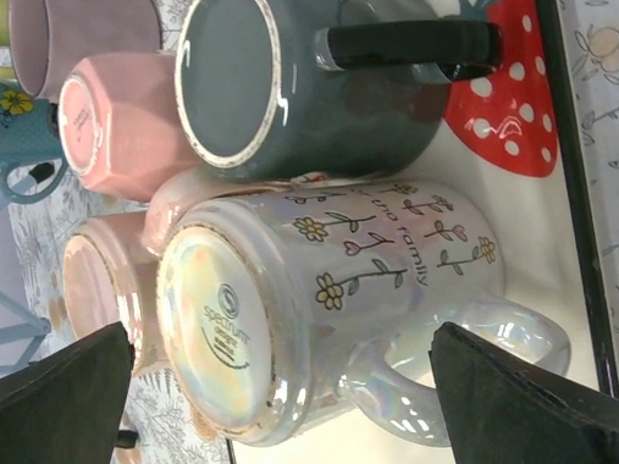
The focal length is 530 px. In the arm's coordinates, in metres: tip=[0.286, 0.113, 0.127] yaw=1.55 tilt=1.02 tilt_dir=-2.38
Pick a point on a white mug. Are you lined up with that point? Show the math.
White mug: at (309, 272)
Spot straight below the gripper: (287, 329)
Gap right in the image: about -0.001 m
Gap up in the image: about 0.014 m
Image right, in the arm's axes = (cos(yaw), sin(yaw)) = (cos(1.55), sin(1.55)) = (0.021, 1.000)
Image up, in the arm's axes = (-sin(yaw), cos(yaw)) = (-1.000, 0.021)
Move = gap right * image right + gap up * image up = -0.001 * (0.021, 1.000) + 0.014 * (-1.000, 0.021) = (-0.014, -0.001) m
Target = tip + move = (0.286, 0.113) + (-0.014, -0.001) = (0.272, 0.112) m
Length of the move = sqrt((-0.014)^2 + (-0.001)^2) = 0.014 m
Lined up (within 0.02 m)? 0.014 < 0.02, so yes
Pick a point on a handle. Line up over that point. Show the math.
Handle: at (456, 45)
Spot straight below the gripper: (287, 329)
Gap right in the image: about 0.003 m
Gap up in the image: about 0.083 m
Image right, in the arm's axes = (cos(yaw), sin(yaw)) = (cos(1.55), sin(1.55)) = (0.021, 1.000)
Image up, in the arm's axes = (-sin(yaw), cos(yaw)) = (-1.000, 0.021)
Move = gap right * image right + gap up * image up = 0.003 * (0.021, 1.000) + 0.083 * (-1.000, 0.021) = (-0.083, 0.005) m
Target = tip + move = (0.286, 0.113) + (-0.083, 0.005) = (0.203, 0.118) m
Length of the move = sqrt((-0.083)^2 + 0.005^2) = 0.083 m
Already lined up (within 0.02 m)? 0.083 >= 0.02, so no
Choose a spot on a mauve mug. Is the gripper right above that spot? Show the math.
Mauve mug: at (78, 15)
Spot straight below the gripper: (287, 329)
Gap right in the image: about -0.270 m
Gap up in the image: about 0.138 m
Image right, in the arm's axes = (cos(yaw), sin(yaw)) = (cos(1.55), sin(1.55)) = (0.021, 1.000)
Image up, in the arm's axes = (-sin(yaw), cos(yaw)) = (-1.000, 0.021)
Move = gap right * image right + gap up * image up = -0.270 * (0.021, 1.000) + 0.138 * (-1.000, 0.021) = (-0.144, -0.267) m
Target = tip + move = (0.286, 0.113) + (-0.144, -0.267) = (0.142, -0.154) m
Length of the move = sqrt((-0.144)^2 + (-0.267)^2) = 0.303 m
Lined up (within 0.02 m)? 0.303 >= 0.02, so no
